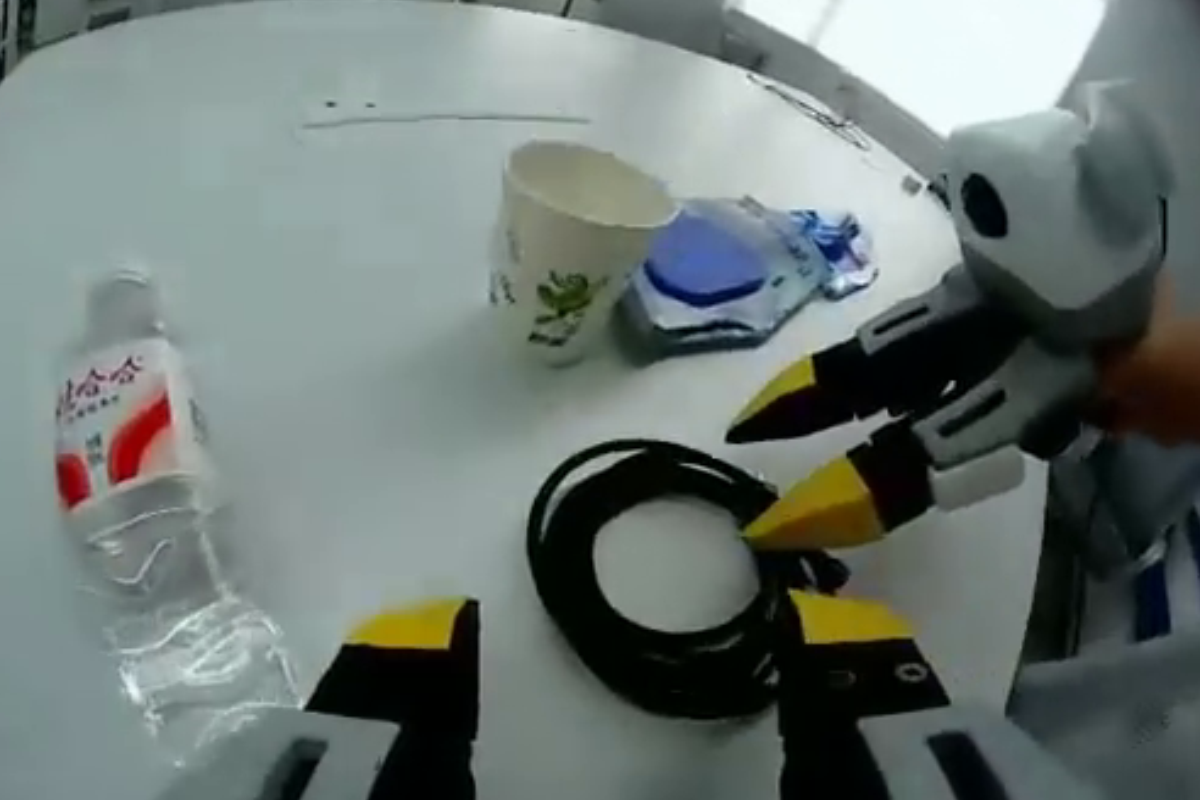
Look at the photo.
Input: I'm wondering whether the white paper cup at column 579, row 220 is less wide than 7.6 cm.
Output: Yes
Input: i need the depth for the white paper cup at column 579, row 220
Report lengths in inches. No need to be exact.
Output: I'd estimate 7 in.
